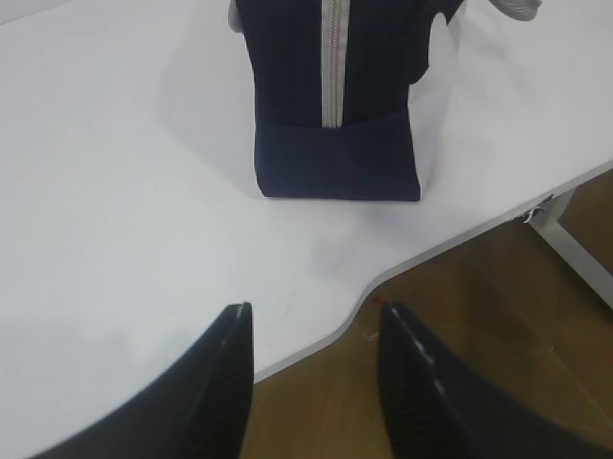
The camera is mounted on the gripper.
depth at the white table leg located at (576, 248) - 117.3 centimeters
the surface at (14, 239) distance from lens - 37.8 centimeters
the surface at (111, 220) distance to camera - 37.8 centimeters
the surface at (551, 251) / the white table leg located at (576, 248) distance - 5.5 centimeters
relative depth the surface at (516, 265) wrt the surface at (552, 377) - 16.1 centimeters
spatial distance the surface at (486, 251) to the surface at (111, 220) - 104.0 centimeters
